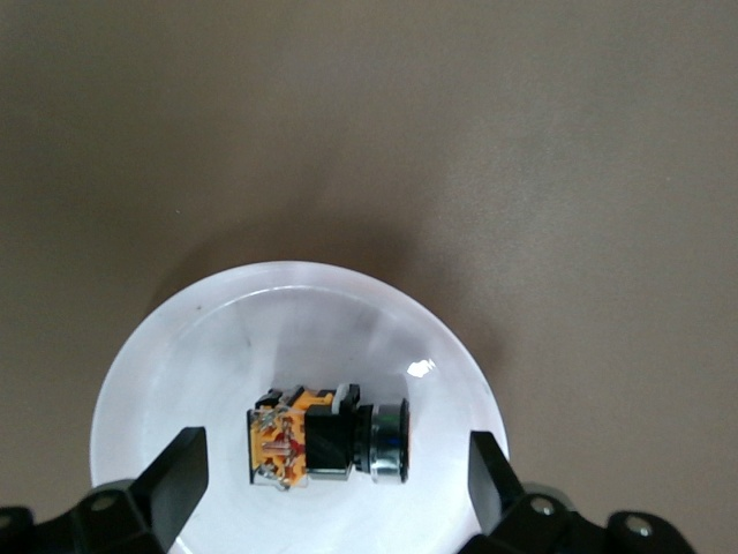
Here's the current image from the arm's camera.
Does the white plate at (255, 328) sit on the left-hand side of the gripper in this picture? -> Yep
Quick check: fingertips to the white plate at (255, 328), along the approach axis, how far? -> ~1.7 inches
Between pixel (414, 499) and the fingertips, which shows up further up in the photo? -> The fingertips
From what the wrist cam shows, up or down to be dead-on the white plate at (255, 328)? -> Up
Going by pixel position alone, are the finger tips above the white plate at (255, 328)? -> Nope
